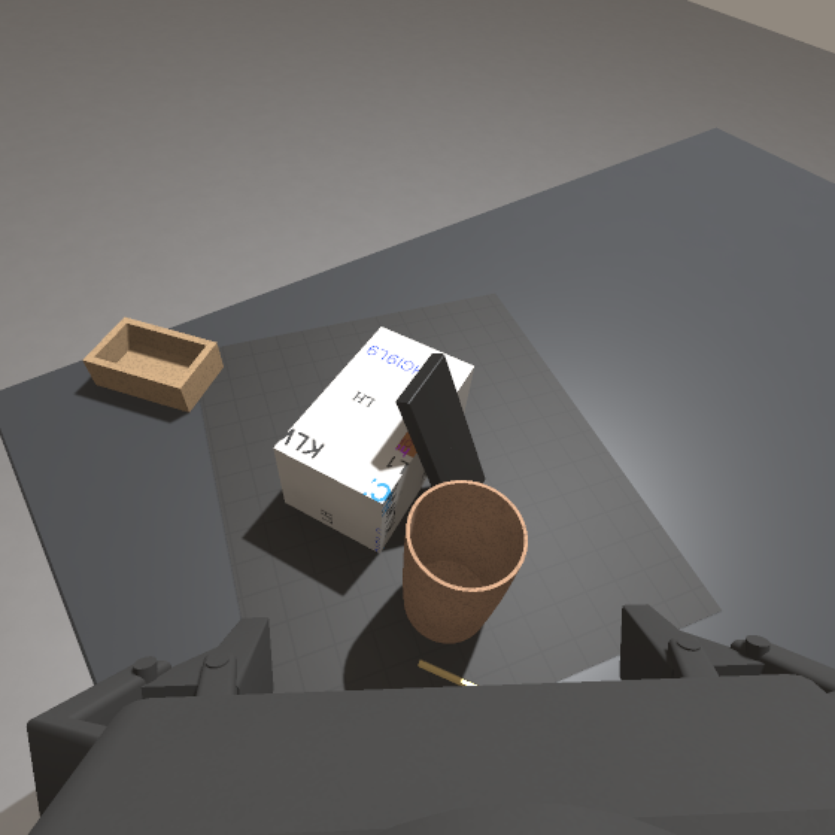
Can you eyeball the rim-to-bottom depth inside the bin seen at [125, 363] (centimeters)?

2

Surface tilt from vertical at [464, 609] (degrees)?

1

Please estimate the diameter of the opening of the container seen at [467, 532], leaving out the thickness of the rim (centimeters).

5

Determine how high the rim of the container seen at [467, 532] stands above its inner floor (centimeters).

8

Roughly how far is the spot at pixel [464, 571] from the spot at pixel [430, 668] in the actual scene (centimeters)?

6

